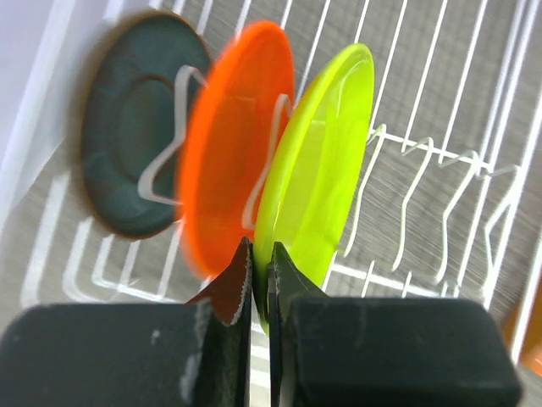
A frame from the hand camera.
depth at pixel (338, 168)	9 inches
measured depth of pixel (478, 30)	12 inches
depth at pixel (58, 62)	10 inches
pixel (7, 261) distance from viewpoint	11 inches
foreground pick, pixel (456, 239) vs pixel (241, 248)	Pixel (241, 248)
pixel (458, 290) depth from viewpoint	11 inches
